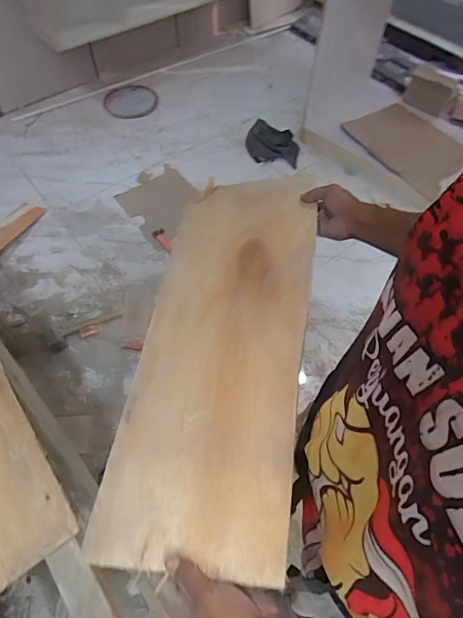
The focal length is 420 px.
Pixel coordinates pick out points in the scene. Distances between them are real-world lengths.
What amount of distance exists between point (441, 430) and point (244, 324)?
0.379 m

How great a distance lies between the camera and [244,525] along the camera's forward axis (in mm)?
445

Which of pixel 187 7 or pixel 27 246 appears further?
pixel 187 7

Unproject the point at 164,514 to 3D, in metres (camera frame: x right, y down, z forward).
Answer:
(-0.074, 0.228, 0.471)

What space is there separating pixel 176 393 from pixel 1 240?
147.1 centimetres

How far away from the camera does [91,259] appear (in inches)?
66.35

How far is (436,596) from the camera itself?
0.771 feet

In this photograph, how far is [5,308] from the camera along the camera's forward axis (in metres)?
1.550

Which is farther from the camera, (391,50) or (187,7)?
(391,50)

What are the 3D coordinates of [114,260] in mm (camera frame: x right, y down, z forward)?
(-467, -191, 1684)

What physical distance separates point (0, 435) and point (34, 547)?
157 millimetres

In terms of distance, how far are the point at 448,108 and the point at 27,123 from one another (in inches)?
81.16

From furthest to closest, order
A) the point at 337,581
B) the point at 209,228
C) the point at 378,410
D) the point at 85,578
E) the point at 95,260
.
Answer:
the point at 95,260 → the point at 209,228 → the point at 85,578 → the point at 337,581 → the point at 378,410

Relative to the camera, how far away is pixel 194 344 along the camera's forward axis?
0.595 metres

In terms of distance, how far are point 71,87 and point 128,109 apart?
0.897 ft

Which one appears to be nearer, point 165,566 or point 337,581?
point 337,581

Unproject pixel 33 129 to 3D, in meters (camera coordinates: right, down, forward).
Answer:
(-0.924, -0.834, 1.970)

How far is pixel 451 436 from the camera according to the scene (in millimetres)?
231

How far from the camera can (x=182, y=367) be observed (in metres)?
0.578

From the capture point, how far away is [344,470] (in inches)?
14.82

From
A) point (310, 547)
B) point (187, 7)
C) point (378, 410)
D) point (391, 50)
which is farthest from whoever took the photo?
point (391, 50)

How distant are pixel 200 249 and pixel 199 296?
8.8 centimetres

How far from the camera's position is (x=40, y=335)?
1.488m
